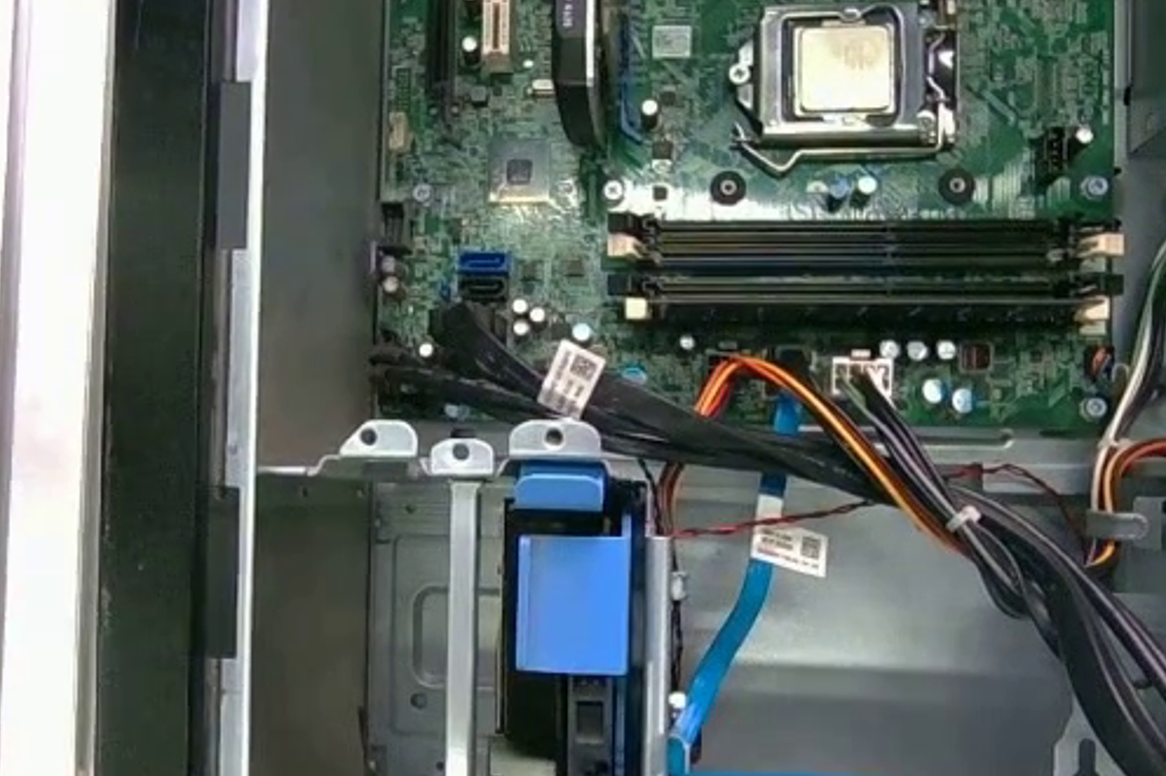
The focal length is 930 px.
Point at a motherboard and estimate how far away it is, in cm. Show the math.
Location: (794, 132)
Opposite edges: (383, 166), (1115, 166)
Size in the image = 1115 - 383 = 732 px
Real size ~ 24.8 cm
Distance from the camera = focal length * real size / size in the image = 930 * 24.8 / 732 = 31.5 cm
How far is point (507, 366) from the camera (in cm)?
26.2
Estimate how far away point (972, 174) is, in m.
0.31
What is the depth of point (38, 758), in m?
0.36
